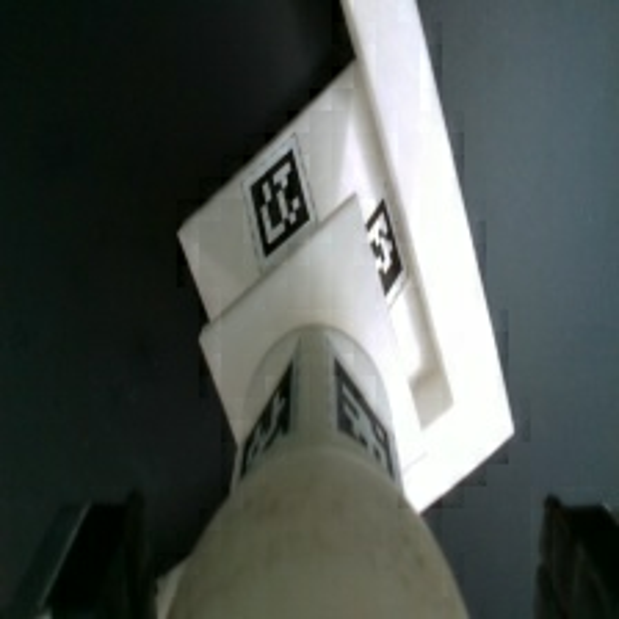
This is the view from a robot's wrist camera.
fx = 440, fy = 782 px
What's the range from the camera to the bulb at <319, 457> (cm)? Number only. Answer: 7.9
